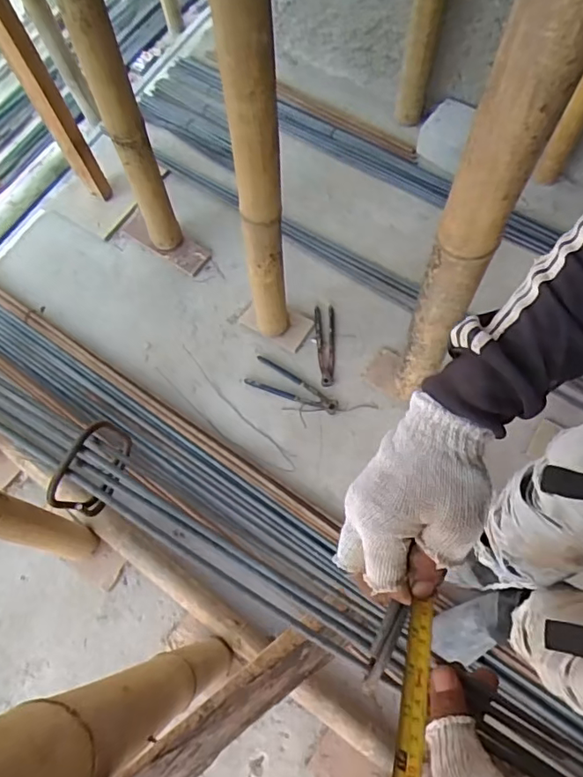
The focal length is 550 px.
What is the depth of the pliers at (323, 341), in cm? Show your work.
Opposite edges: (319, 307), (323, 386)
True size across the line of sight ≈ 20.3 cm
Size in pixels = √((323 - 319)² + (386 - 307)²) = 79 px
Distance = focal length × true size / size in pixels = 550 × 20.3 / 79 = 141.3 cm
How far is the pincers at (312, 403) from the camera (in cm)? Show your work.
Opposite edges: (261, 363), (337, 401)
True size across the line of sight ≈ 21.3 cm
Size in pixels = √((337 - 261)² + (401 - 363)²) = 85 px
Distance = focal length × true size / size in pixels = 550 × 21.3 / 85 = 137.8 cm
